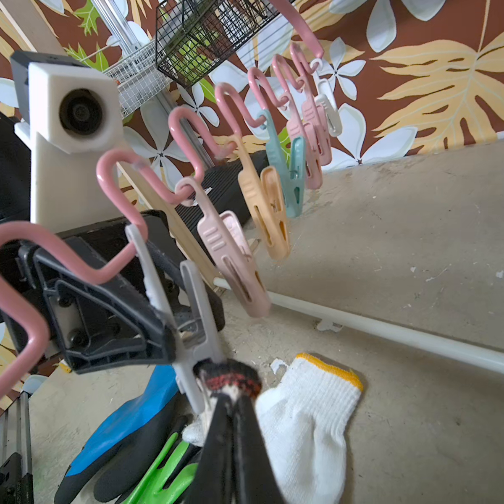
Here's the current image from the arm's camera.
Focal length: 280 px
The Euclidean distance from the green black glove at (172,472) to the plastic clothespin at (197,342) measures 9.7 inches.
